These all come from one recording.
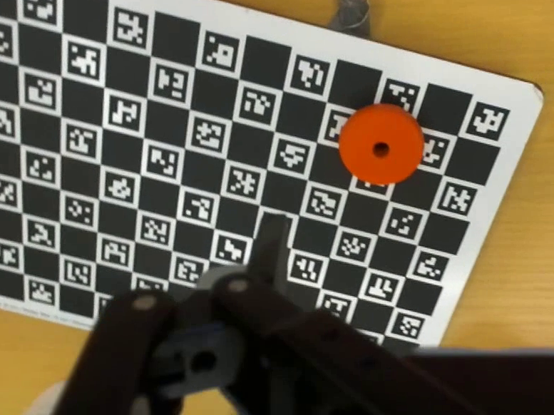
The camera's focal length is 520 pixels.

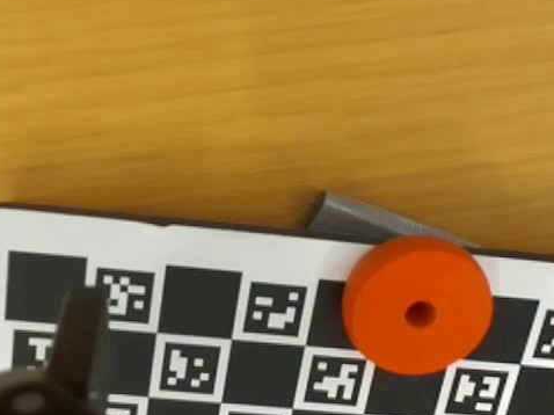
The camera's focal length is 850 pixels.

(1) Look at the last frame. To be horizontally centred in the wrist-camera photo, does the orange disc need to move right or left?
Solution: left
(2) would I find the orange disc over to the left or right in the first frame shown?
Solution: right
